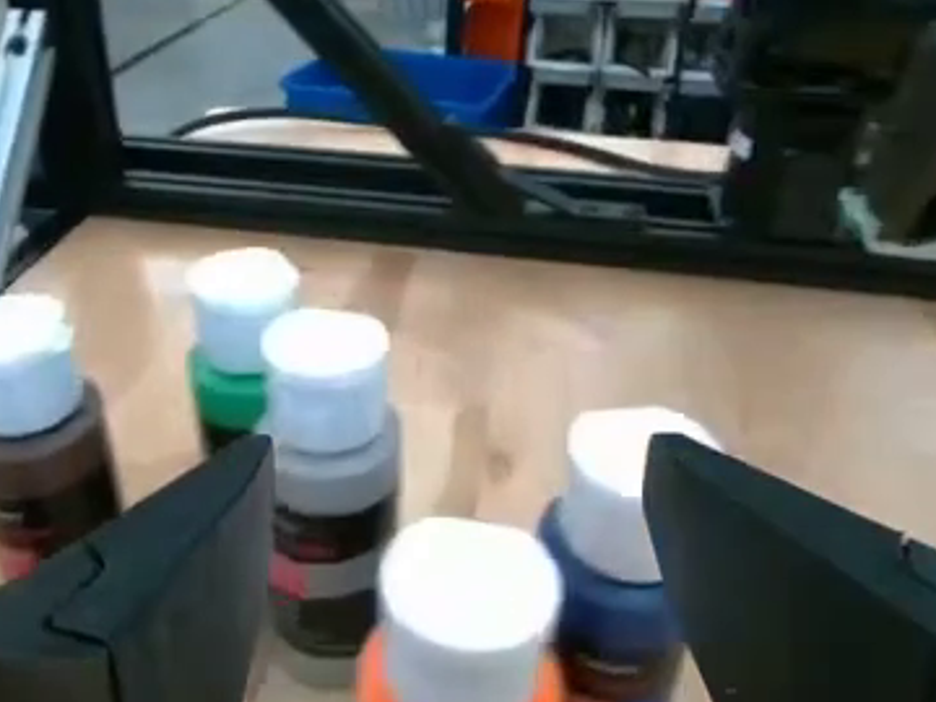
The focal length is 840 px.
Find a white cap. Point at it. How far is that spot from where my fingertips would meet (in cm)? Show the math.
Where the fingertips would meet: at (457, 465), depth ≈ 10.9 cm
White cap: at (466, 575), depth ≈ 12.7 cm
Ahead = object depth - fingertip depth = 12.7 - 10.9 = 1.8 cm
Right of the fingertips ≈ 0.3 cm
Down from the fingertips ≈ 2.0 cm
Distance = sqrt(ahead^2 + right^2 + down^2) = sqrt(1.8^2 + 0.3^2 + 2.0^2) = 2.7 cm
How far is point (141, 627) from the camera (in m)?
0.063
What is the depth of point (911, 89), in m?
0.175
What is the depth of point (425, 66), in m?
2.154
